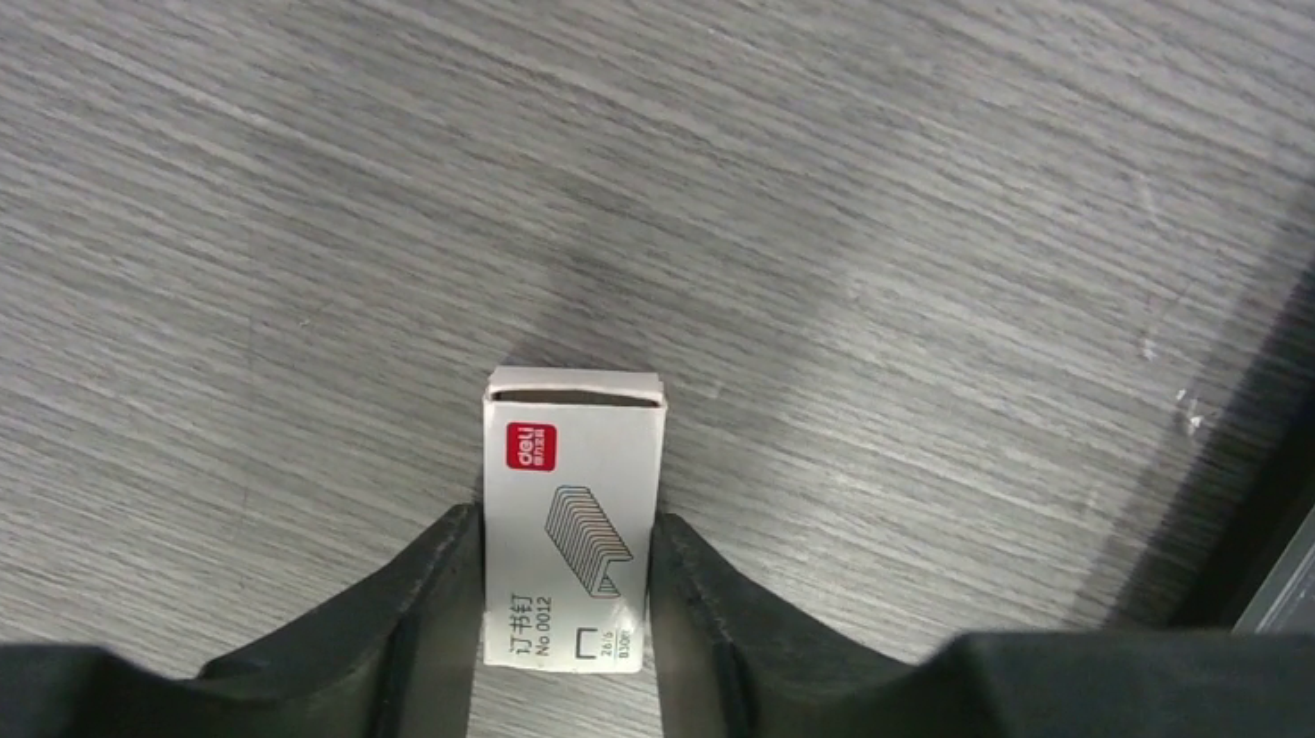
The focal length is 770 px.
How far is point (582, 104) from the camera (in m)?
0.125
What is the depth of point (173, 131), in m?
0.129
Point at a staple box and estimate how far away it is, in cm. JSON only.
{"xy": [573, 423], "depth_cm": 12.8}
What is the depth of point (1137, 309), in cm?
13.2
